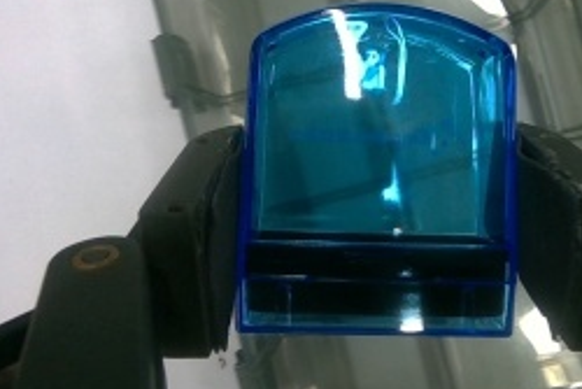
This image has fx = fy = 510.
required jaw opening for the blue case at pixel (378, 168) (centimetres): 5
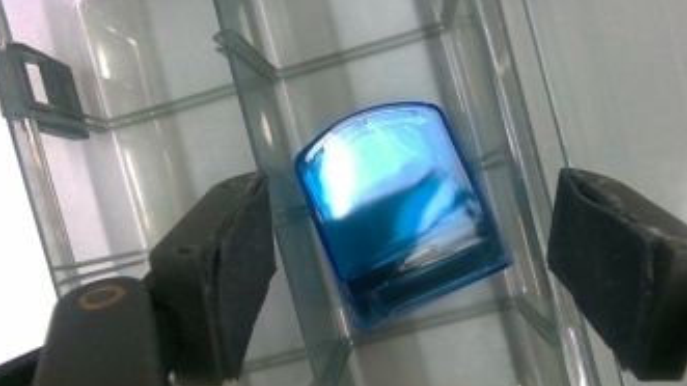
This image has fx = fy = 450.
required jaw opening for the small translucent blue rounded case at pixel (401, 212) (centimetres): 5
